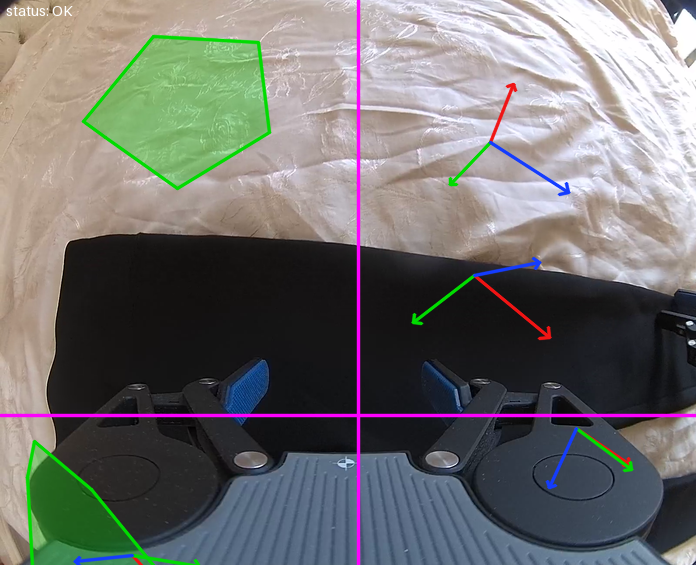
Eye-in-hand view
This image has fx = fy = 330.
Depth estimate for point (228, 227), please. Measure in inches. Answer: 10.0
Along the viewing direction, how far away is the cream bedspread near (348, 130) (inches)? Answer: 10.3
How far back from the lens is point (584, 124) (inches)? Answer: 9.9
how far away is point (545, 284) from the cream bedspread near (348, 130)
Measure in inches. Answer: 8.4
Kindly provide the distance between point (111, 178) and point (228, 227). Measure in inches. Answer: 7.4
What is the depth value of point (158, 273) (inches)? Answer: 9.8
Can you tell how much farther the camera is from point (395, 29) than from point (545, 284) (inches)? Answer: 2.7
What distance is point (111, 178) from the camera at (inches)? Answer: 11.1
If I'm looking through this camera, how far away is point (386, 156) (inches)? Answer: 10.1
